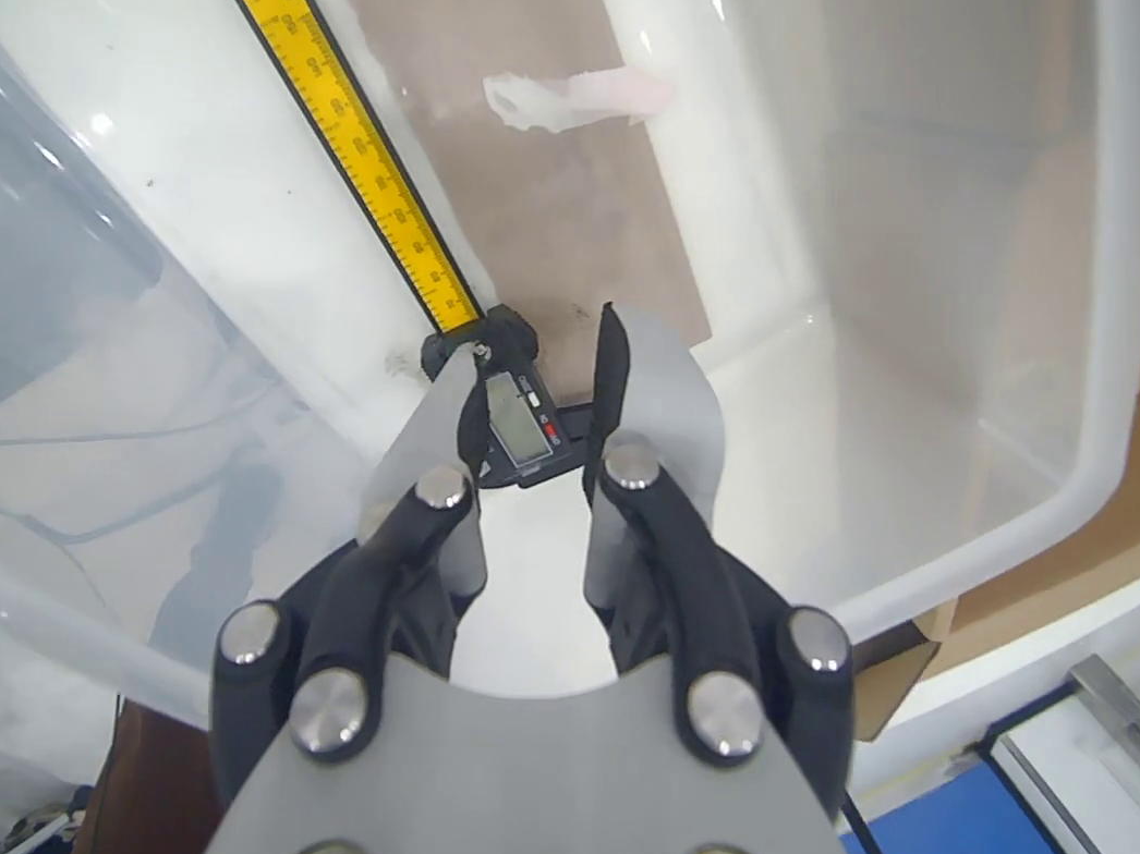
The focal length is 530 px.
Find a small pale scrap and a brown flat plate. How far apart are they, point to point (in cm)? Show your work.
Small pale scrap: pixel (573, 98), depth ≈ 13.9 cm
Brown flat plate: pixel (519, 3), depth ≈ 12.6 cm
Gap in the image plane ≈ 2.2 cm
Depth gap = 13.9 - 12.6 = 1.3 cm
Straight-line distance = sqrt(gap in the image plane^2 + depth gap^2) = sqrt(2.2^2 + 1.3^2) = 2.6 cm
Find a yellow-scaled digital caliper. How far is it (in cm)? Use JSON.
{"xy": [355, 121], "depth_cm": 12.7}
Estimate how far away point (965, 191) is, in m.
0.105
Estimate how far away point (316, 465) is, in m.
0.176
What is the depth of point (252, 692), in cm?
6.2
